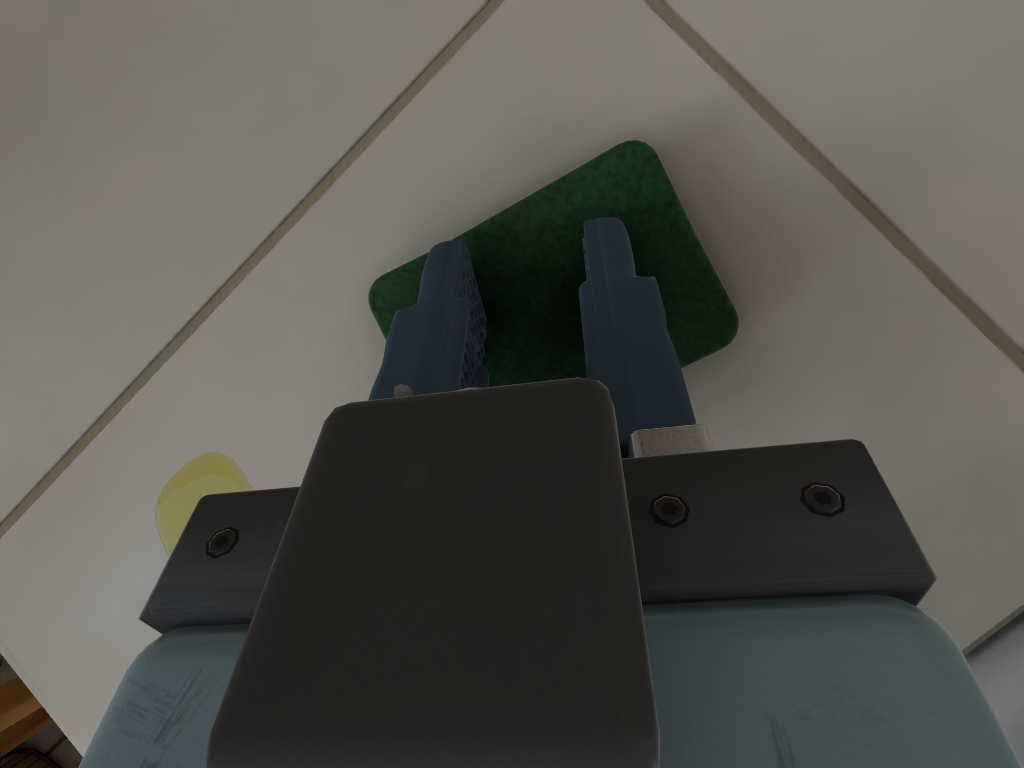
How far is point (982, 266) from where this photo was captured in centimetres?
16.9

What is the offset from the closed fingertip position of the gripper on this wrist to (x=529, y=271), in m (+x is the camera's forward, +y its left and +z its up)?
(0.004, 0.000, 0.001)

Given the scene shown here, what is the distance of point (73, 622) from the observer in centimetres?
21.9

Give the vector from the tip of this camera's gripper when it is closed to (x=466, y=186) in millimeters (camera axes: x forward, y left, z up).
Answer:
(36, 21, 38)

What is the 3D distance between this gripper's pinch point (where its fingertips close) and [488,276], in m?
0.014

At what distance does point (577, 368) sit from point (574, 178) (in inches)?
2.10

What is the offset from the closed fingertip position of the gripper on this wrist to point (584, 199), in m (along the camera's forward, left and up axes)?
(-0.001, -0.015, 0.021)

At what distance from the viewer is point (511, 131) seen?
0.189 metres

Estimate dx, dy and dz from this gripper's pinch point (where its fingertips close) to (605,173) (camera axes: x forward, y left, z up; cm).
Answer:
(-0.2, -2.1, 2.7)

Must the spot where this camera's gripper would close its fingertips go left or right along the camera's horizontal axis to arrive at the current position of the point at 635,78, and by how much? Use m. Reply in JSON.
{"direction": "right", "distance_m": 0.036}

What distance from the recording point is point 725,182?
0.589ft

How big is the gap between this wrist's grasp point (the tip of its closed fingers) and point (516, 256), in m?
0.008

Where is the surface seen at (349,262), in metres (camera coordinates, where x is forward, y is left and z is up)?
(0.198, 0.059, 0.044)

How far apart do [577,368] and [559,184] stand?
0.052 meters

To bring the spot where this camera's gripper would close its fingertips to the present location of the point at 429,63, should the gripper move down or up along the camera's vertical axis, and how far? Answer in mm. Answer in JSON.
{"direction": "up", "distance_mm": 81}

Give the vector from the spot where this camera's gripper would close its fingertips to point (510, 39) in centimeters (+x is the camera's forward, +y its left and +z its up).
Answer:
(3.3, 0.6, 8.7)

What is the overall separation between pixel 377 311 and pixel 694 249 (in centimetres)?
9.3

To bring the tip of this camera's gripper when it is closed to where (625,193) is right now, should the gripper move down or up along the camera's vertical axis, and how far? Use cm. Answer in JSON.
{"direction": "up", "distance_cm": 2.2}

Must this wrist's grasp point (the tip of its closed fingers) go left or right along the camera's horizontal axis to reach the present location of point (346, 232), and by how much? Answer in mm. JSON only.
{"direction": "left", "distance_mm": 65}

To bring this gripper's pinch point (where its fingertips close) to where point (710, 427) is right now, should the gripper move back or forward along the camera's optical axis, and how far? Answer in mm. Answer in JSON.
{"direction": "forward", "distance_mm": 27}
